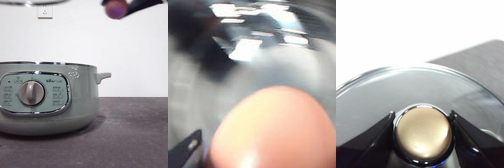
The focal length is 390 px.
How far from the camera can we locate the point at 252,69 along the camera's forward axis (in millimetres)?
427

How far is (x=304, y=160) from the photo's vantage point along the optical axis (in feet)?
0.341

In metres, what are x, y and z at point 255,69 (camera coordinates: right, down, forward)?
(0.004, -0.016, 0.426)

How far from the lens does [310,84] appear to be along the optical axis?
0.394 meters

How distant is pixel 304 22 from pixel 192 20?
0.378 feet

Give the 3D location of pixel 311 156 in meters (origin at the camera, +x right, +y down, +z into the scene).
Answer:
(0.016, 0.020, 0.106)

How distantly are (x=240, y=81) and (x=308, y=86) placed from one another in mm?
78

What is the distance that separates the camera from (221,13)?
0.400 metres

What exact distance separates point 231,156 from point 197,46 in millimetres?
308

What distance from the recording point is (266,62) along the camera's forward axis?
424 mm

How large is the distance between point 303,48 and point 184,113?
14.1 cm

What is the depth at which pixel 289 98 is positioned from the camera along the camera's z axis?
0.390 ft

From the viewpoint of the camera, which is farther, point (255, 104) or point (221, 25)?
point (221, 25)

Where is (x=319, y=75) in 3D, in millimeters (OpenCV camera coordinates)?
(69, -9, 393)

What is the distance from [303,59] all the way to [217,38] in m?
0.095

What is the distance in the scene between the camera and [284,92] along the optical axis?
4.83 inches

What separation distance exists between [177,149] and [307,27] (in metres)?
0.303

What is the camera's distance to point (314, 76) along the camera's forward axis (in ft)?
1.296

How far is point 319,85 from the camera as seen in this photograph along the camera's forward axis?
390mm

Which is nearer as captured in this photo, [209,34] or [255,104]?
[255,104]
